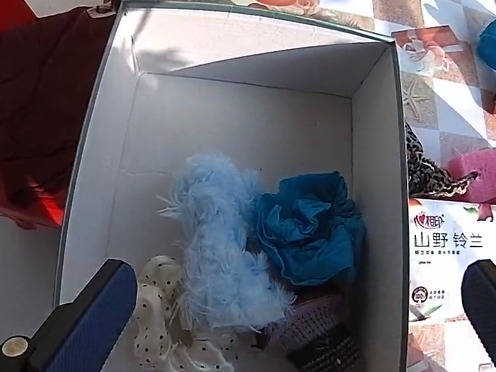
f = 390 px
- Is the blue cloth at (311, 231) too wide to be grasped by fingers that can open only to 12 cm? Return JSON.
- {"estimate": false}
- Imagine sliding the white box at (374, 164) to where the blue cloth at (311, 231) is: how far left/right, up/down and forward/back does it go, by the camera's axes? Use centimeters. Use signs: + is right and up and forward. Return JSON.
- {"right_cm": -5, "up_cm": -4, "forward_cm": -3}
